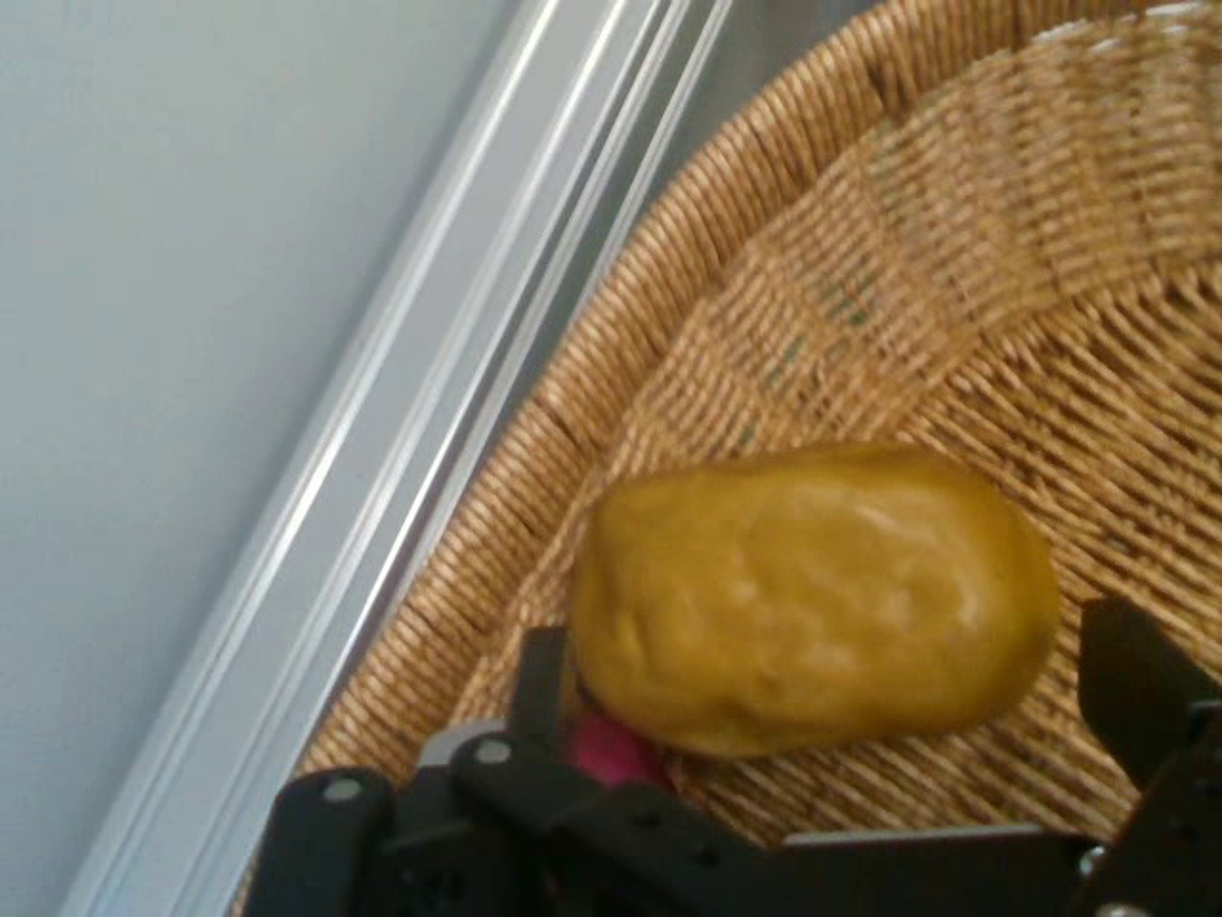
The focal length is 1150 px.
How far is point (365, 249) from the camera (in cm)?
46.0
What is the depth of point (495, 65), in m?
0.487
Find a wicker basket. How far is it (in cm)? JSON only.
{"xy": [917, 251], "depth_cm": 26.2}
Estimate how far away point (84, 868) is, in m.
0.417
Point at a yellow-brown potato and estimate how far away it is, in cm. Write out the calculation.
Position in the image: (812, 598)
Edges: (790, 451), (832, 746)
Size in pixels = sqrt((832 - 790)^2 + (746 - 451)^2) = 298 px
Real size ≈ 5.4 cm
Distance = focal length * real size / size in pixels = 1150 * 5.4 / 298 = 20.8 cm
